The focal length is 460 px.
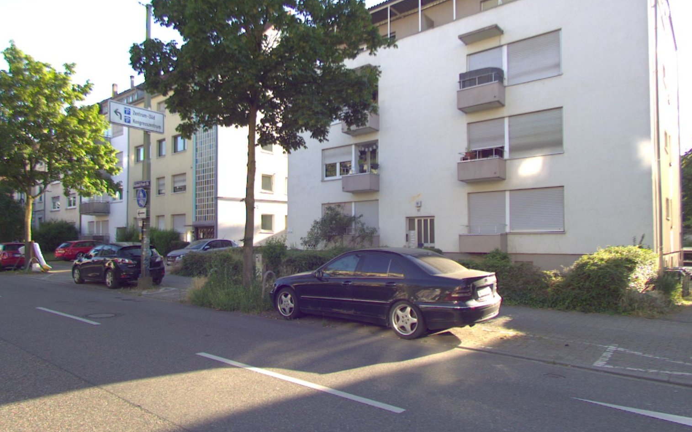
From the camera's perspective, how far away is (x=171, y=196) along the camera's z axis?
103ft

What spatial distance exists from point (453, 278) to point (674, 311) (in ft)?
19.3

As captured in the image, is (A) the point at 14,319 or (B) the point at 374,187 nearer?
(A) the point at 14,319

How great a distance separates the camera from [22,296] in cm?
1132

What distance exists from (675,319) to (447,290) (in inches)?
189

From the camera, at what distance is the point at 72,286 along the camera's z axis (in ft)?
48.7

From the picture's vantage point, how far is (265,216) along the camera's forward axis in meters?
32.3

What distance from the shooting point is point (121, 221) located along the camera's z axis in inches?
1431

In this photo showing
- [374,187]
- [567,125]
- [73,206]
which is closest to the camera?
[567,125]

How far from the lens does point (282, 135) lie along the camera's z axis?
12.3m

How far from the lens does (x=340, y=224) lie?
21.3 metres

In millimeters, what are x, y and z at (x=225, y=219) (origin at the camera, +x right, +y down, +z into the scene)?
(-7704, 229, 28686)

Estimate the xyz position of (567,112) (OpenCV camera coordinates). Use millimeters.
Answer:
(7860, -3590, 16945)

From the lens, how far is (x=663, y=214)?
1642 cm

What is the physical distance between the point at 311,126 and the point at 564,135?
1059 centimetres

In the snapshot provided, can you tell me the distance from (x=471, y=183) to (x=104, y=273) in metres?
14.1

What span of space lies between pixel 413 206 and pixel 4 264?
66.1ft

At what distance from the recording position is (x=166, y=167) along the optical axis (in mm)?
32113

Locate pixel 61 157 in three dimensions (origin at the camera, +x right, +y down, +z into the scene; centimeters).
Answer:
(-1427, -285, 2202)

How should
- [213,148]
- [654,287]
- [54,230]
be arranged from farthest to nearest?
[54,230] > [213,148] > [654,287]

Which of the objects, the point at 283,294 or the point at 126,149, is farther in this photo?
the point at 126,149

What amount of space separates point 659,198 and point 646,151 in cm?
228

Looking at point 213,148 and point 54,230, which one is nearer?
point 213,148
